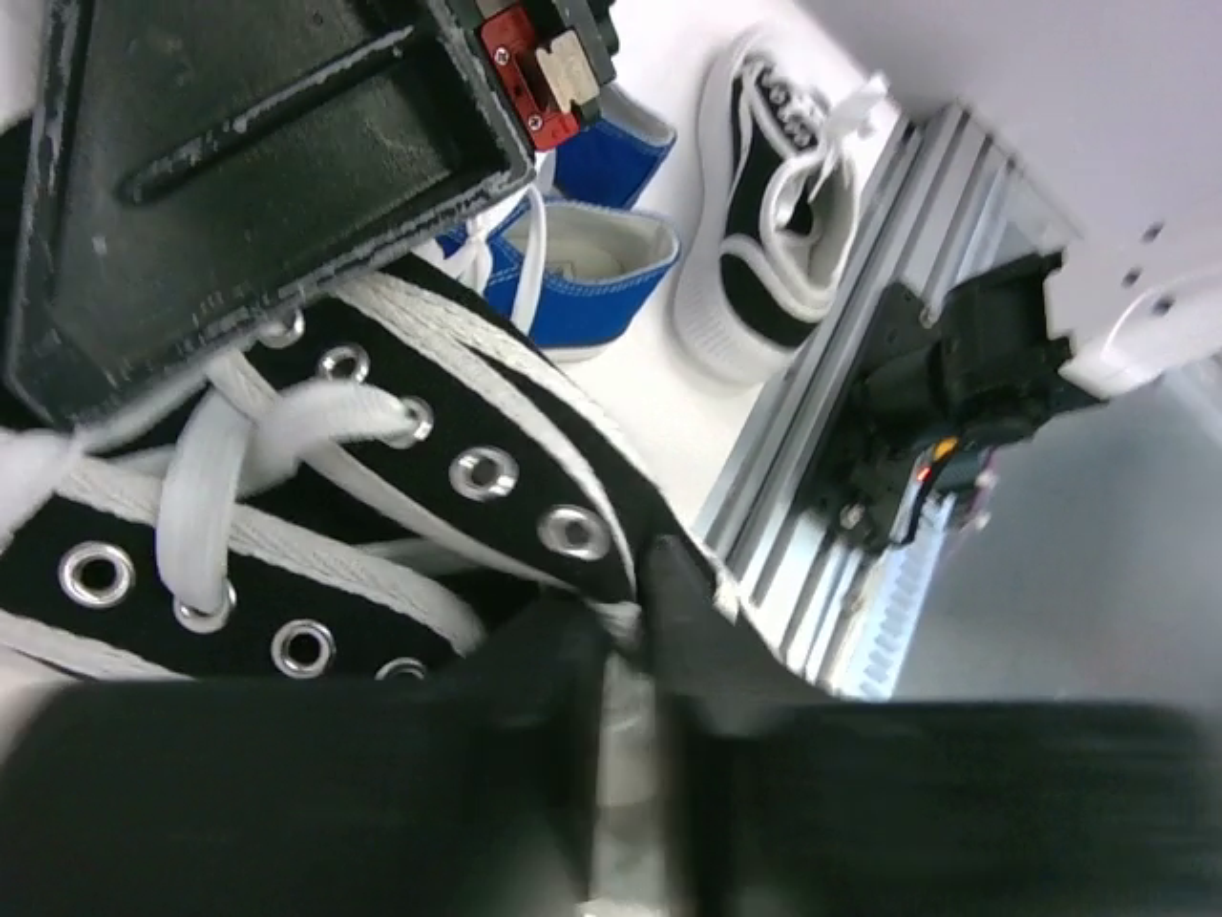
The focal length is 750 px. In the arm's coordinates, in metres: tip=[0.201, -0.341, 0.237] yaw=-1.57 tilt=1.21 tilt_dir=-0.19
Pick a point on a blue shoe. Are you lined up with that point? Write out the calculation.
Blue shoe: at (608, 163)
Spot straight below the gripper: (414, 630)
Gap right in the image ≈ 0.063 m
Gap up in the image ≈ 0.225 m
Image right, in the arm's axes = (cos(yaw), sin(yaw)) = (cos(-1.57), sin(-1.57)) = (0.001, -1.000)
Image up, in the arm's axes = (-sin(yaw), cos(yaw)) = (1.000, 0.001)
Move = gap right × image right + gap up × image up = 0.063 × (0.001, -1.000) + 0.225 × (1.000, 0.001) = (0.225, -0.063) m
Target = tip + move = (0.201, -0.341) + (0.225, -0.063) = (0.426, -0.404) m
Length of the move = √(0.225² + (-0.063)²) = 0.234 m
Lined up (within 0.02 m)? 0.234 ≥ 0.02, so no
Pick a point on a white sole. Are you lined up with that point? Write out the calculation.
White sole: at (711, 333)
Spot straight below the gripper: (414, 630)
Gap right in the image ≈ 0.142 m
Gap up in the image ≈ 0.164 m
Image right, in the arm's axes = (cos(yaw), sin(yaw)) = (cos(-1.57), sin(-1.57)) = (0.001, -1.000)
Image up, in the arm's axes = (-sin(yaw), cos(yaw)) = (1.000, 0.001)
Move = gap right × image right + gap up × image up = 0.142 × (0.001, -1.000) + 0.164 × (1.000, 0.001) = (0.164, -0.142) m
Target = tip + move = (0.201, -0.341) + (0.164, -0.142) = (0.365, -0.483) m
Length of the move = √(0.164² + (-0.142)²) = 0.217 m
Lined up (within 0.02 m)? 0.217 ≥ 0.02, so no
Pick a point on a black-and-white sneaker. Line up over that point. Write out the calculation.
Black-and-white sneaker: at (783, 191)
Spot straight below the gripper: (414, 630)
Gap right in the image ≈ 0.161 m
Gap up in the image ≈ 0.230 m
Image right, in the arm's axes = (cos(yaw), sin(yaw)) = (cos(-1.57), sin(-1.57)) = (0.001, -1.000)
Image up, in the arm's axes = (-sin(yaw), cos(yaw)) = (1.000, 0.001)
Move = gap right × image right + gap up × image up = 0.161 × (0.001, -1.000) + 0.230 × (1.000, 0.001) = (0.230, -0.161) m
Target = tip + move = (0.201, -0.341) + (0.230, -0.161) = (0.431, -0.502) m
Length of the move = √(0.230² + (-0.161)²) = 0.281 m
Lined up before moving (within 0.02 m)? 0.281 ≥ 0.02, so no
